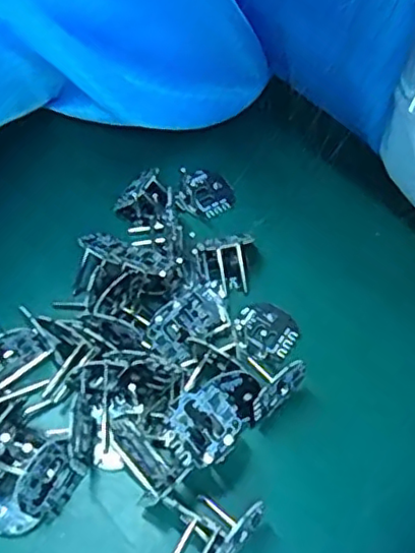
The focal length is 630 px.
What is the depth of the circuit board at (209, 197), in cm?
28.0
